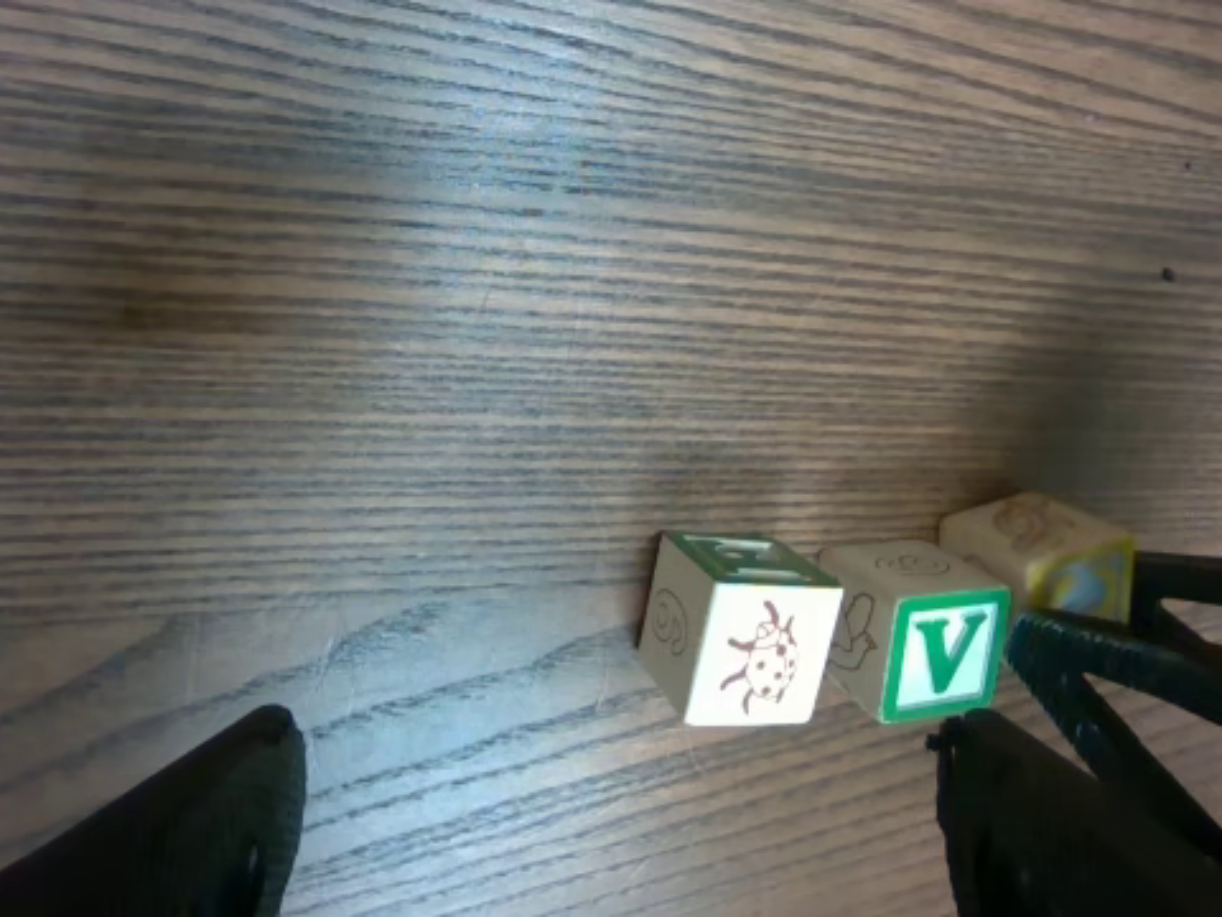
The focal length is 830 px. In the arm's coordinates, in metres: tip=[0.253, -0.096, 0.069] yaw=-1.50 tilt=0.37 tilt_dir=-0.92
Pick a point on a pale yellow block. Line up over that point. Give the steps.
Pale yellow block: at (1057, 551)
Where the gripper would land: (490, 528)
Offset right in the picture: about 0.122 m
Offset up in the picture: about -0.009 m
Picture right, in the arm's axes = (cos(yaw), sin(yaw)) = (cos(-1.50), sin(-1.50)) = (0.071, -0.997)
Picture up, in the arm's axes = (-sin(yaw), cos(yaw)) = (0.997, 0.071)
Move = offset right * picture right + offset up * picture up = 0.122 * (0.071, -0.997) + (-0.009) * (0.997, 0.071) = (0.000, -0.122) m
Goal = tip + move = (0.253, -0.096) + (0.000, -0.122) = (0.253, -0.218) m
Distance to move = sqrt(0.000^2 + (-0.122)^2) = 0.122 m
Lined up before the move (within 0.02 m)? 0.122 >= 0.02, so no
